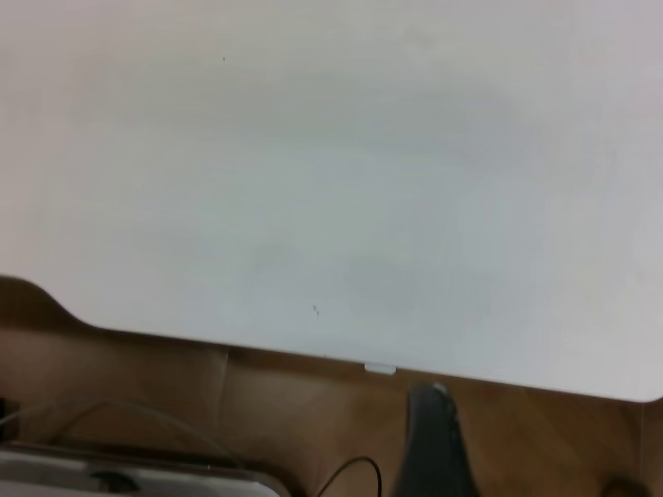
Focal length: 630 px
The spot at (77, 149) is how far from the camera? Around 43.5 cm.
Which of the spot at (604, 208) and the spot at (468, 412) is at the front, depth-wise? The spot at (604, 208), I think.
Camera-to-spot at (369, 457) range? Depth: 128.2 cm.
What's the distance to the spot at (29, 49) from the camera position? 44.4 cm.
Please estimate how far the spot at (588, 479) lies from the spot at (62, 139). Roughly 123.6 cm in a straight line.
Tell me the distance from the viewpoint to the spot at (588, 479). Its depth is about 129.1 cm.
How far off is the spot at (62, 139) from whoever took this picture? It's 43.6 cm away.
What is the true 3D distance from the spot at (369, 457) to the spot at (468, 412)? Best guess: 22.3 cm.
